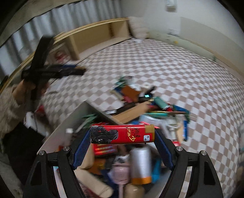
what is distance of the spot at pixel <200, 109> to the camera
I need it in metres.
Approximately 0.327m
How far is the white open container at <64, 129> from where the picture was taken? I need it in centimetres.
Approximately 24.9cm
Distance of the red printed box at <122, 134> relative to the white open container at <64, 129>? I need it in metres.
Approximately 0.241m
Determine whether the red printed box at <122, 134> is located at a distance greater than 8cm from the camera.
Yes
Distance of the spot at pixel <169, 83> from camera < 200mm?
No
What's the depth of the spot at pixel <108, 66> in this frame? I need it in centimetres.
Approximately 60.9cm
